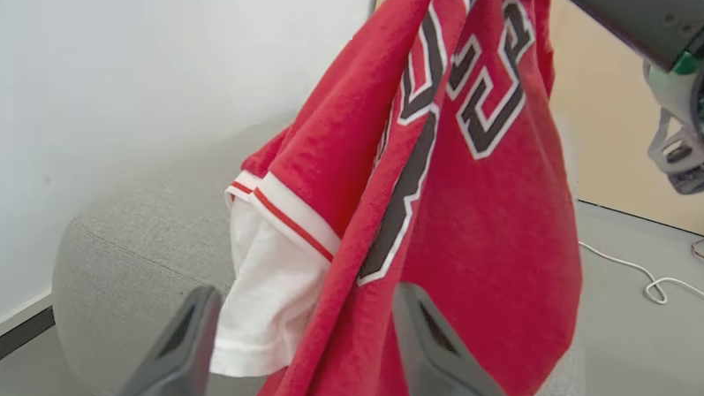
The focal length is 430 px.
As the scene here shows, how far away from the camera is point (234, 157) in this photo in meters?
0.556

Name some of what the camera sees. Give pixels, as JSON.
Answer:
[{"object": "white cable", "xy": [701, 295]}]

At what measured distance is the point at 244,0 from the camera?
0.948 m

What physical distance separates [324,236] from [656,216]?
5.301 ft

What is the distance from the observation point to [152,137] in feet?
2.653

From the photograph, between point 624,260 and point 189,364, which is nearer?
point 189,364

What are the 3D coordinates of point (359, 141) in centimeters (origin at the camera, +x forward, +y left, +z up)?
(20.0, -0.3, 2.5)

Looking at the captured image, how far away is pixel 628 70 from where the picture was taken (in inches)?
54.50

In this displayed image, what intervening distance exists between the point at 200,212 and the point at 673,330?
109.4cm

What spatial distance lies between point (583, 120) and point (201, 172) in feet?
4.334

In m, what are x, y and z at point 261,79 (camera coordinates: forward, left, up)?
(1.095, 0.226, 0.289)

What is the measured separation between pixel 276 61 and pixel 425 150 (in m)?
1.026

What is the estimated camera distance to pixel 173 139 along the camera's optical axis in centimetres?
86.4

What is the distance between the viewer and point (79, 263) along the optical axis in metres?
0.419

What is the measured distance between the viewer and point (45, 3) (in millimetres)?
562

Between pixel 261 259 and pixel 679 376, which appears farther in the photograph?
pixel 679 376

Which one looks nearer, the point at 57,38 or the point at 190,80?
the point at 57,38

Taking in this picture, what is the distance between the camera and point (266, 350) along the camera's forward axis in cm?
20.8
